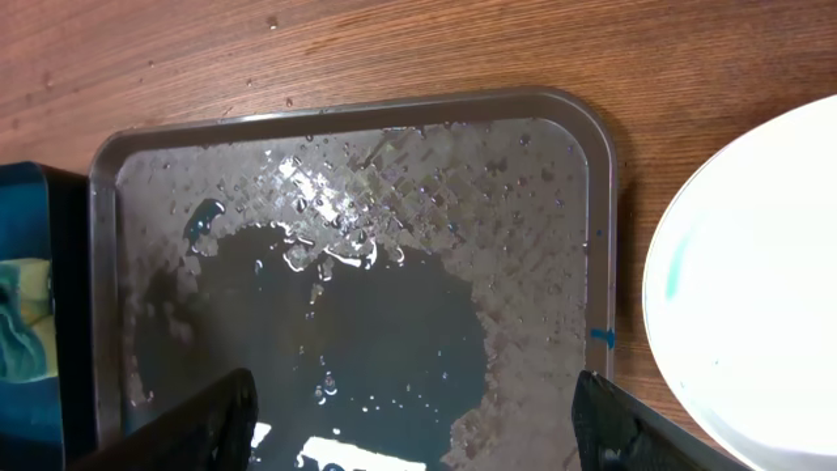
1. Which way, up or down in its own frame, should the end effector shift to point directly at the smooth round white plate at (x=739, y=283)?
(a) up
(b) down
b
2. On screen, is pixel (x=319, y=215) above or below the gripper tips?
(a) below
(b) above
b
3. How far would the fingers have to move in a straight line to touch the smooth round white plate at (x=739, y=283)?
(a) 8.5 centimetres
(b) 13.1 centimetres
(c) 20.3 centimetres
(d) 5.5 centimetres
c
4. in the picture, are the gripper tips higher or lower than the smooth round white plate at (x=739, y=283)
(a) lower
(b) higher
a
